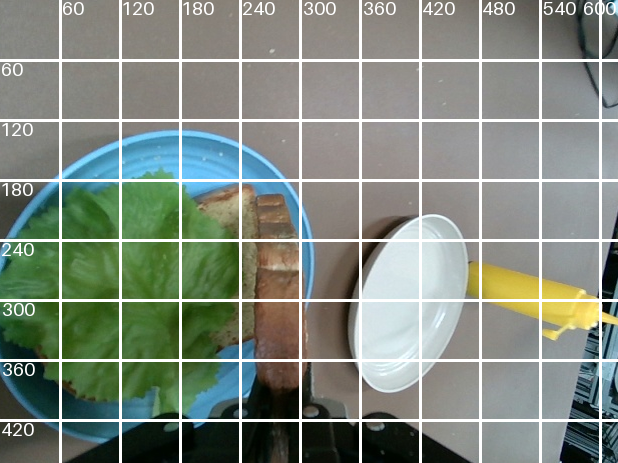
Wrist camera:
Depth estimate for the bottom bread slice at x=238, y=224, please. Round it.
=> The depth is 26 cm.
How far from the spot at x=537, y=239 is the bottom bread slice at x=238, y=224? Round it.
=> ~63 cm
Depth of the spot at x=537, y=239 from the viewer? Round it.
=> It's roughly 70 cm from the lens.
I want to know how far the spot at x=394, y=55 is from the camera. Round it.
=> Estimated at 36 cm.
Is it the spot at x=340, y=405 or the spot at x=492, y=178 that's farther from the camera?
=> The spot at x=492, y=178 is the farther one.
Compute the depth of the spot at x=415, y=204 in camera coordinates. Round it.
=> 43 cm from the camera.
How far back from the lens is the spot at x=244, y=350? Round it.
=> Looks like 30 cm.
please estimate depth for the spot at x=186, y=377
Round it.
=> Around 24 cm.
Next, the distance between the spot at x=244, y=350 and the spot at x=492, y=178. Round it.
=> roughly 42 cm
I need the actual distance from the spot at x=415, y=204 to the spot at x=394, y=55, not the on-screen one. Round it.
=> About 16 cm.
